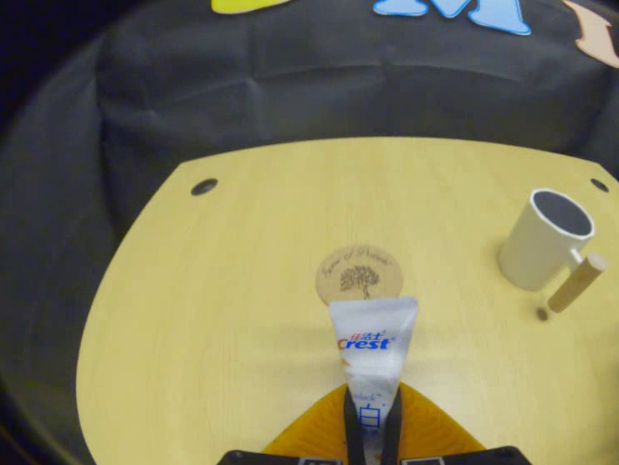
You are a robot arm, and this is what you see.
1. Check if the black cloth wall @ (356, 92) is closer to camera than the spot at (351, 173).
A: Yes
B: No
B
2. Depth of the spot at (241, 266) from the viewer?
A: 23.0 cm
B: 32.6 cm
B
3. How far away from the viewer does the spot at (173, 116) sit?
A: 42.4 cm
B: 66.6 cm
B
4. Farther one, the spot at (445, 292) or the spot at (381, 390)?
A: the spot at (381, 390)
B: the spot at (445, 292)
B
5. Which one is less deep in the scene, the spot at (559, 333) or the spot at (360, 377)?
A: the spot at (559, 333)
B: the spot at (360, 377)
B
